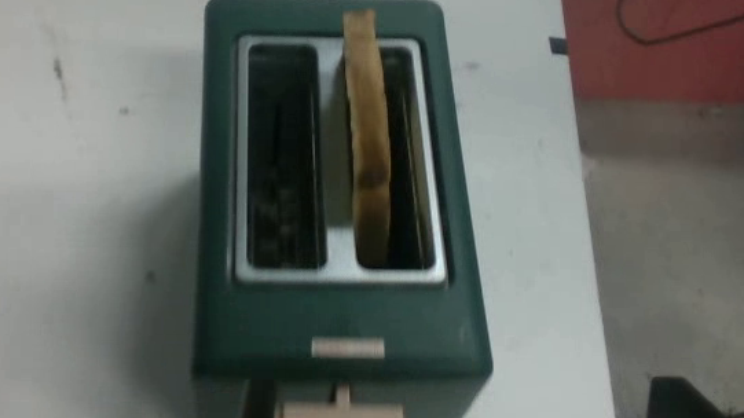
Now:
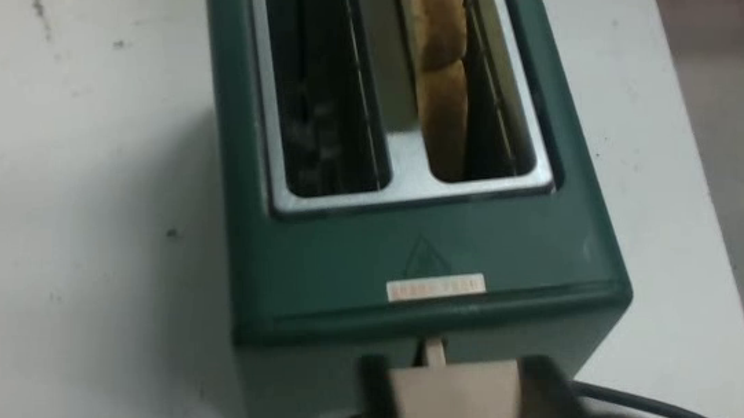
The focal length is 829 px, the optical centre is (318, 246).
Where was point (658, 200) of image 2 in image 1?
[553, 295]
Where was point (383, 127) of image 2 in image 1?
[325, 222]
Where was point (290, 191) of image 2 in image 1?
[249, 262]
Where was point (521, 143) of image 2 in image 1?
[428, 247]
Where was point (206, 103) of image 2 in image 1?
[193, 170]
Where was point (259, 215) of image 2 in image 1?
[223, 279]
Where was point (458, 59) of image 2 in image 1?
[385, 183]
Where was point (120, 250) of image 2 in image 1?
[105, 286]
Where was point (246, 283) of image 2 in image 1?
[208, 330]
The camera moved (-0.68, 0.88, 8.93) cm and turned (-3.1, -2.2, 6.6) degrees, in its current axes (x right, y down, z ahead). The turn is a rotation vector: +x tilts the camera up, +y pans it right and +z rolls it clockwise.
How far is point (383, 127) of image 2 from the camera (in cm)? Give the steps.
Match in image 1: (325, 222)
Lens distortion: small
With the camera's turn undone = (325, 222) rotated by (3.1, 2.2, -6.6) degrees = (351, 175)
Parallax in y = 175 - 127 = 48 px
Pixels from centre = 175 - 246 = -71 px
Depth = (focal length * move down - pixels from centre * move ahead) / parallax = (829 * 0.88 - (-71) * 8.93) / 48 = (729.52 - (-634.03)) / 48 = 1363.55 / 48 = 28.4 cm
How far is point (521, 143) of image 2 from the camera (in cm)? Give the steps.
Match in image 1: (428, 247)
Lens distortion: small
With the camera's turn undone = (428, 247) rotated by (3.1, 2.2, -6.6) degrees = (458, 187)
Parallax in x = 458 - 521 = -63 px
Pixels from centre = 458 - 318 = 140 px
Depth = (focal length * move right - pixels from centre * move ahead) / parallax = (829 * (-0.68) - 140 * 8.93) / (-63) = (-563.72 - 1250.2) / (-63) = -1813.92 / (-63) = 28.8 cm
